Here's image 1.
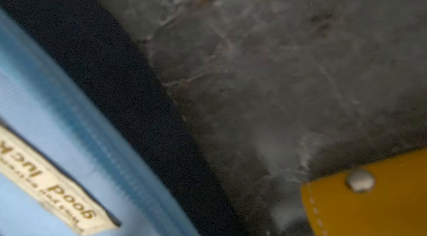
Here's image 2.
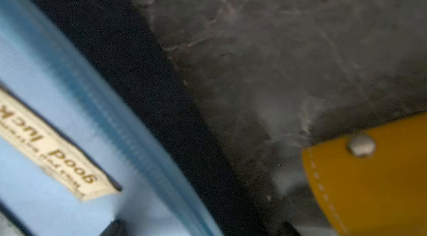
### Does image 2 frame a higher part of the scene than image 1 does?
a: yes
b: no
b

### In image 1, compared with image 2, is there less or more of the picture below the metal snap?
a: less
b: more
a

